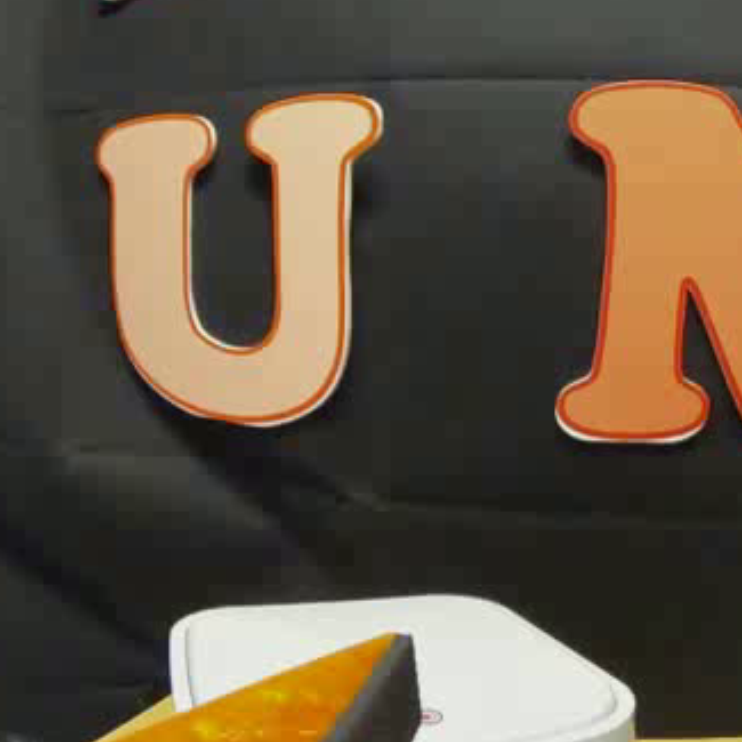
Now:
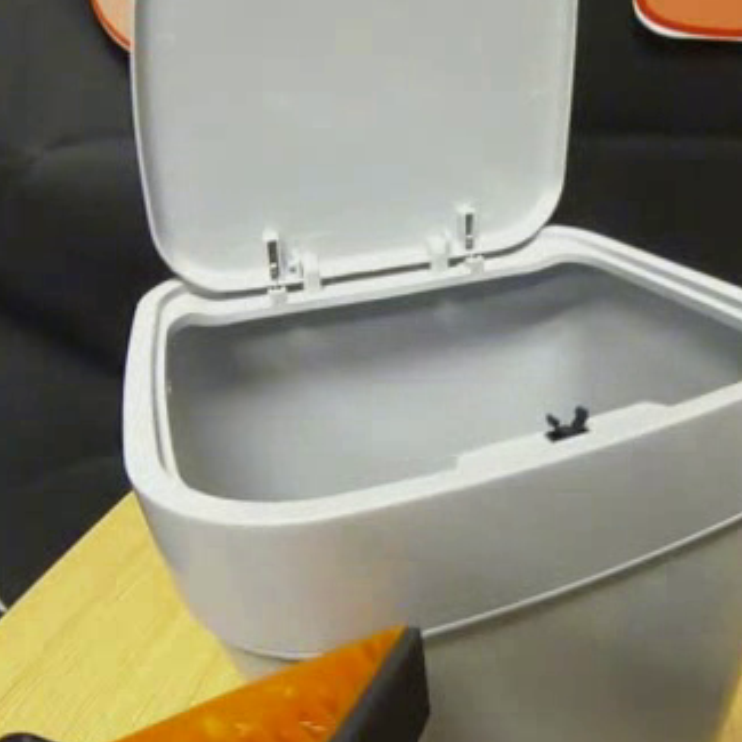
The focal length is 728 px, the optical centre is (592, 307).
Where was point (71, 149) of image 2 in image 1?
[97, 455]
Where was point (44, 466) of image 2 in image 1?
[52, 686]
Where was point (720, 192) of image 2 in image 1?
[628, 556]
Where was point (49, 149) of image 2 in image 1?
[78, 451]
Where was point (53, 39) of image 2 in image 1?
[83, 352]
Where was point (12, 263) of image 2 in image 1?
[39, 532]
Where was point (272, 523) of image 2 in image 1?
out of view
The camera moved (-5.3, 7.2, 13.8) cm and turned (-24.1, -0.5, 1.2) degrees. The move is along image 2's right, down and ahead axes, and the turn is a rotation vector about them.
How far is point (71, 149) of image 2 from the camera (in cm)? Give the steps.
Match in image 1: (97, 455)
Lens distortion: too large to triangulate
Depth ~ 49.7 cm
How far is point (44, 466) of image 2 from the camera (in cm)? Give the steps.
Match in image 1: (52, 686)
Lens distortion: too large to triangulate
Depth ~ 62.4 cm
